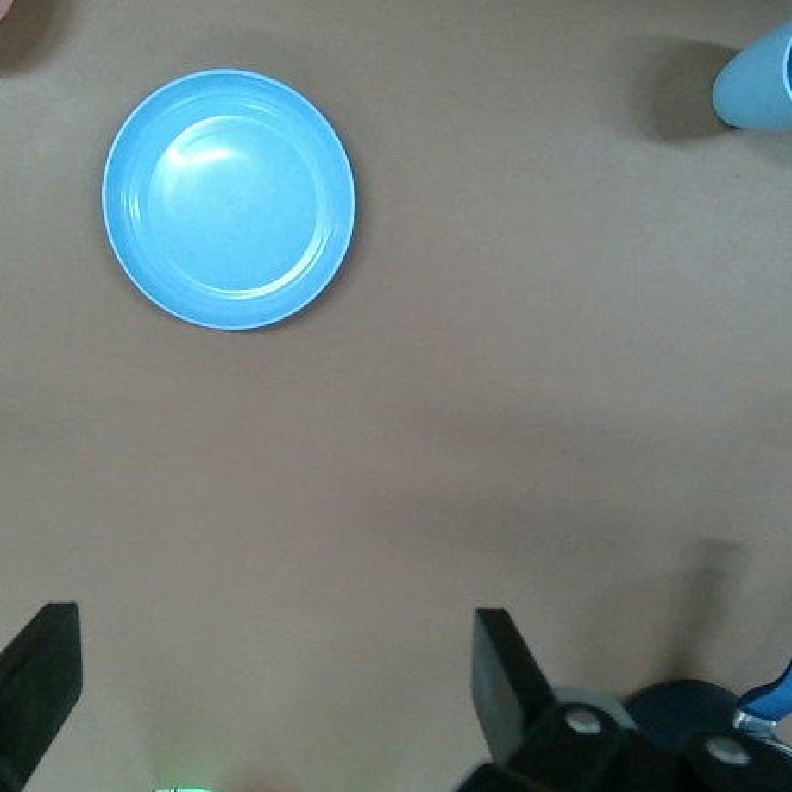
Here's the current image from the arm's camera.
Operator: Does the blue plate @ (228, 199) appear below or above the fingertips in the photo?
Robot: above
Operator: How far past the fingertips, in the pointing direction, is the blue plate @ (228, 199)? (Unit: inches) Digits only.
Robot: 15.7
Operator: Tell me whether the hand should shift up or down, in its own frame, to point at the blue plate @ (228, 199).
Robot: up
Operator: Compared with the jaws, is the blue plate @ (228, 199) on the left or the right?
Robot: left
